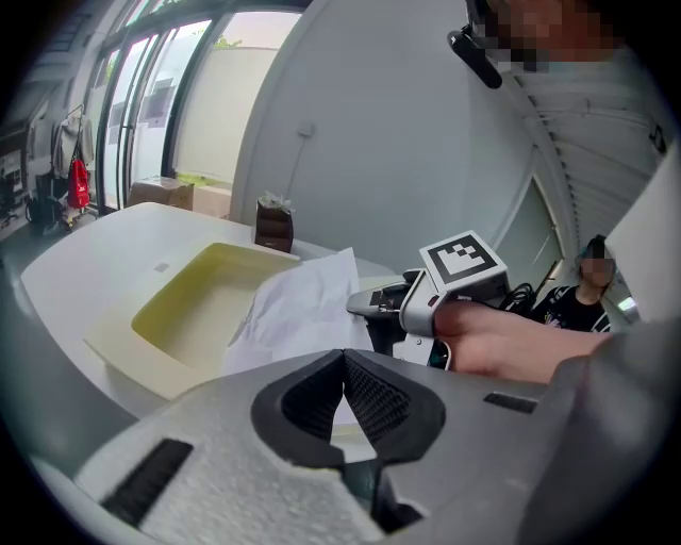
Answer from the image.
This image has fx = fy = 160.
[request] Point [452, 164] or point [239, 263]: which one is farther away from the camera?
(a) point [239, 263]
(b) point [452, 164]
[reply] b
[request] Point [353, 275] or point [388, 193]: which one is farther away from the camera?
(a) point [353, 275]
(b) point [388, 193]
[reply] b
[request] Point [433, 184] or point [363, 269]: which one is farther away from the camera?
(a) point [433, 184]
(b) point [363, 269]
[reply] a
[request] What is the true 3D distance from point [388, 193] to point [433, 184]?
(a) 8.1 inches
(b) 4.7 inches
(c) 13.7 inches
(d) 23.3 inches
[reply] c
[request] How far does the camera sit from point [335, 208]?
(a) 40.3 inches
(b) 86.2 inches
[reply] a
